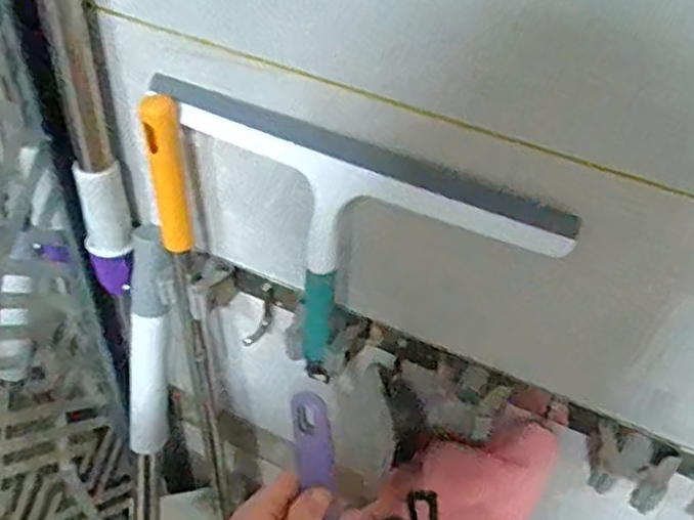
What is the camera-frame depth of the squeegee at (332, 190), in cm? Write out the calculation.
Opposite edges: (144, 96), (577, 241)
Physical size across the line of sight ≈ 29.5 cm
Apparent size = √((577 − 144)² + (241 − 96)²) = 457 px
Focal length ≈ 670 px
Depth = focal length × physical size ÷ apparent size = 670 × 29.5 ÷ 457 = 43.2 cm
